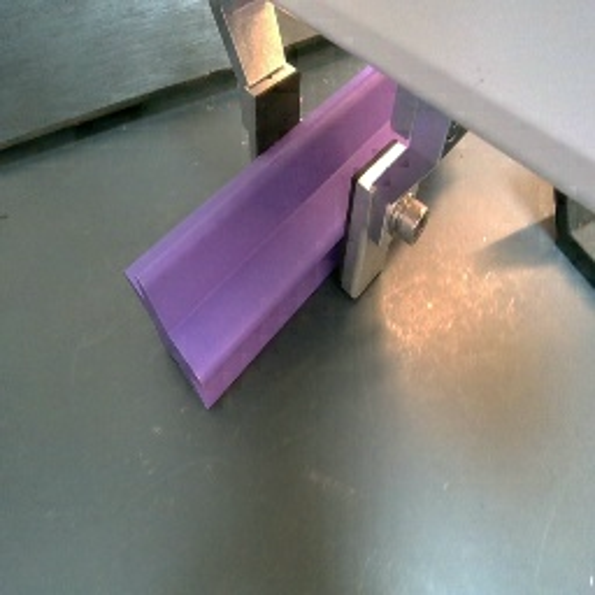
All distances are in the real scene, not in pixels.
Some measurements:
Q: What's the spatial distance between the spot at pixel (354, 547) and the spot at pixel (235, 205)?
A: roughly 8.9 cm
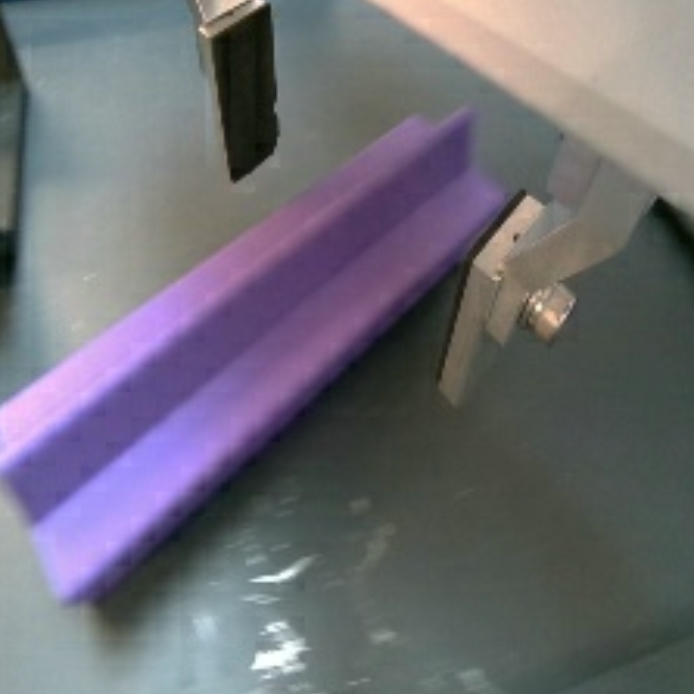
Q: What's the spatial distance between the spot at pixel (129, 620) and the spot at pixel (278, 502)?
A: roughly 4.4 cm
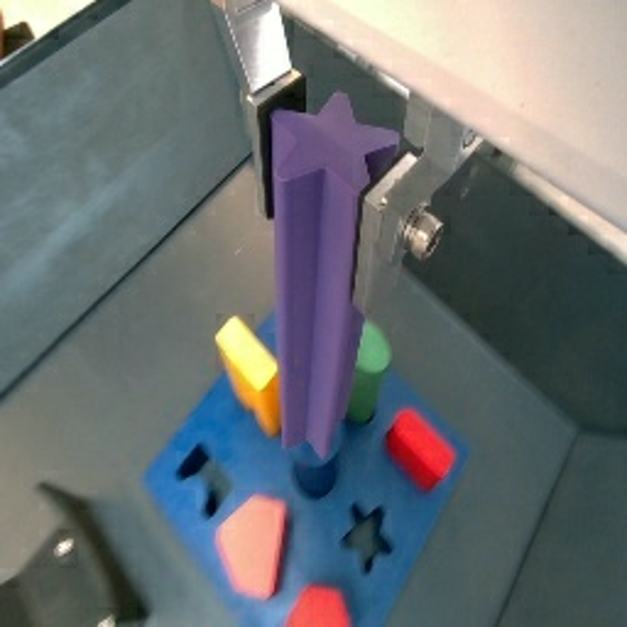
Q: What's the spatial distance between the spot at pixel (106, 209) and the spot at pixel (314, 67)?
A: roughly 29.8 cm
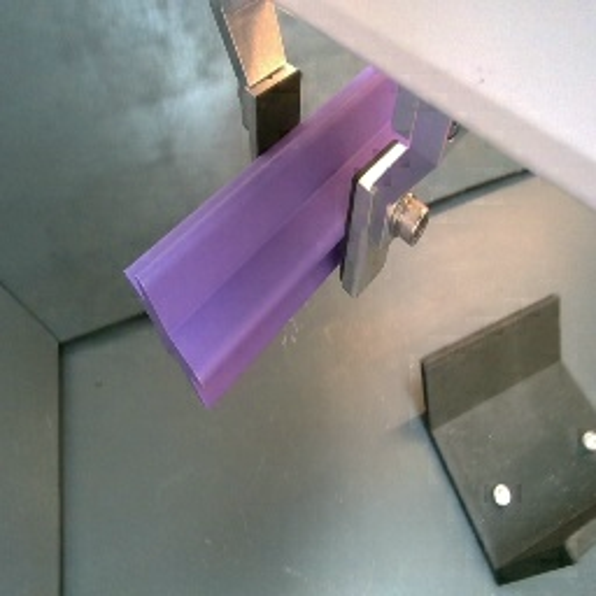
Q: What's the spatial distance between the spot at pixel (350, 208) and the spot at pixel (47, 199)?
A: roughly 25.8 cm
